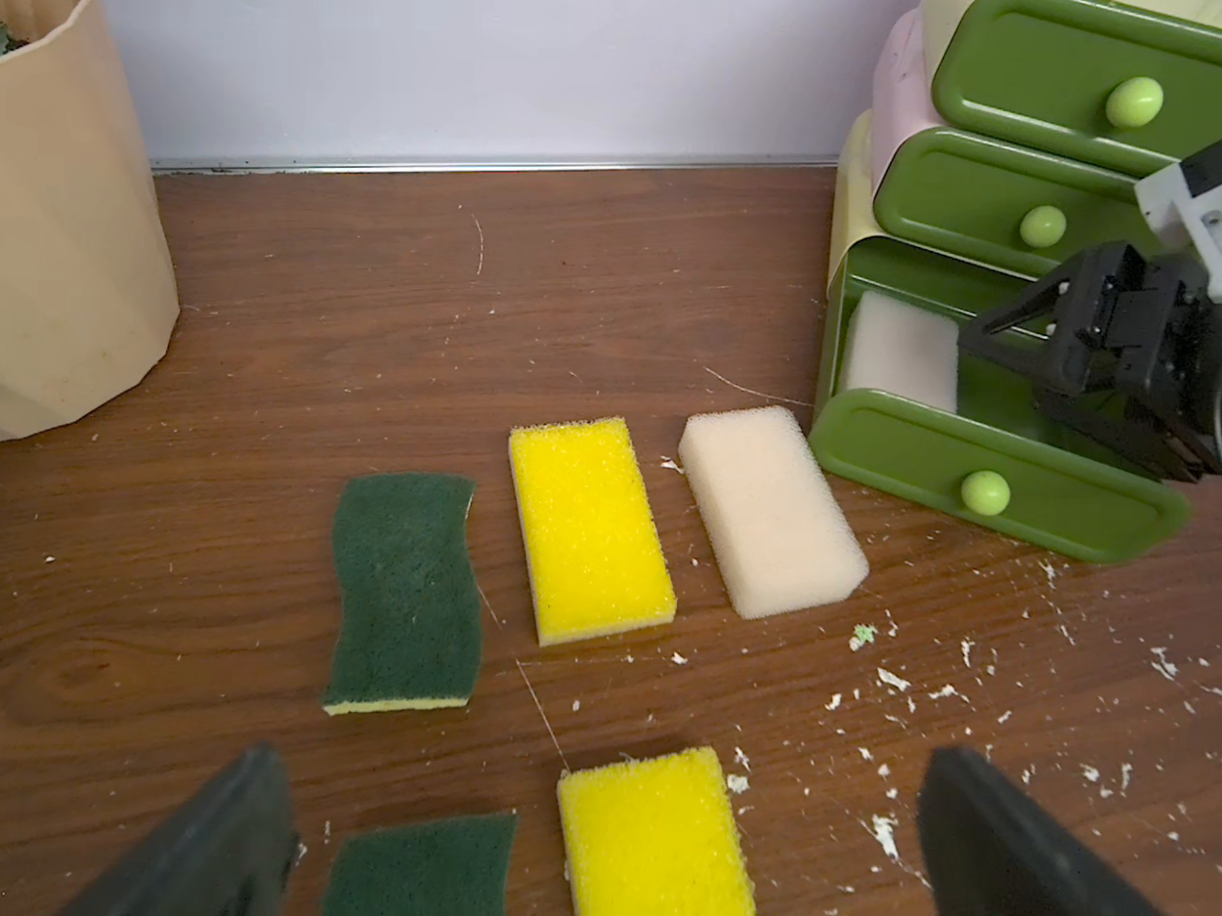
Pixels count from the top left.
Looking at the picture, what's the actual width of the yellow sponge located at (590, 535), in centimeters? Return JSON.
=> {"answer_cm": 6.9}
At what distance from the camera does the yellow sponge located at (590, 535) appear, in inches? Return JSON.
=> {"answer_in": 13.6}
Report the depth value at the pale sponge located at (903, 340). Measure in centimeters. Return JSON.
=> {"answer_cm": 45.1}
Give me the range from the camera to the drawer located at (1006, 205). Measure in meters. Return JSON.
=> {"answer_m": 0.416}
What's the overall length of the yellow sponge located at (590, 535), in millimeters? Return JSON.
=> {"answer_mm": 111}
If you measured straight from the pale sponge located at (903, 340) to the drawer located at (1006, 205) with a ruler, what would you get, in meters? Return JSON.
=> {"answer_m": 0.099}
